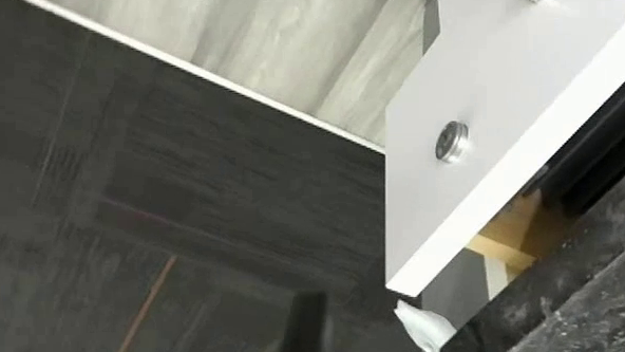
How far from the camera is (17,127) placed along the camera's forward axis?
1.353 m

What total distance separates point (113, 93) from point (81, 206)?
0.283 meters

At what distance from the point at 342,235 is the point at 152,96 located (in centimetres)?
46.0

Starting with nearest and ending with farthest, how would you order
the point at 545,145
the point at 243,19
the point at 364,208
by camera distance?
the point at 545,145
the point at 243,19
the point at 364,208

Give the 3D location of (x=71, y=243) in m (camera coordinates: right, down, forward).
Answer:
(-0.465, 0.134, 1.556)

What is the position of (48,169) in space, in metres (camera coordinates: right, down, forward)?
(-0.459, -0.008, 1.417)

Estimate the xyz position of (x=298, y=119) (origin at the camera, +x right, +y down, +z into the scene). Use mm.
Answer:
(-22, -94, 1331)

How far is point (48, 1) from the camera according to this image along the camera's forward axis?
1.190 metres

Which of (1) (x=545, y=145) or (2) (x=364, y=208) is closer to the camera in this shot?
(1) (x=545, y=145)

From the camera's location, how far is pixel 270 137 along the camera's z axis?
53.45 inches

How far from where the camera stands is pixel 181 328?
1742 mm

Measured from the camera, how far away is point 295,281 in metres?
1.626

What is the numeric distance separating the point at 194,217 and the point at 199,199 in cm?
5.2

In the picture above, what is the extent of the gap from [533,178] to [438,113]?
0.245 feet

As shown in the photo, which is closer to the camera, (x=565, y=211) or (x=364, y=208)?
(x=565, y=211)

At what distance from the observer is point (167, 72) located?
1.267 m

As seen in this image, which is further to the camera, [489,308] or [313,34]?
[313,34]

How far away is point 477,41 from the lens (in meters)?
0.459

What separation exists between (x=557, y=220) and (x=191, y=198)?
1063 millimetres

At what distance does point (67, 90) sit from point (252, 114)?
0.959 feet

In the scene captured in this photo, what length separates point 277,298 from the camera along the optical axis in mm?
1665

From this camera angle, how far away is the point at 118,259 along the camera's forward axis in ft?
5.190

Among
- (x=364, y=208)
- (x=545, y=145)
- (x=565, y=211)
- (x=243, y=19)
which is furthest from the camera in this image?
(x=364, y=208)
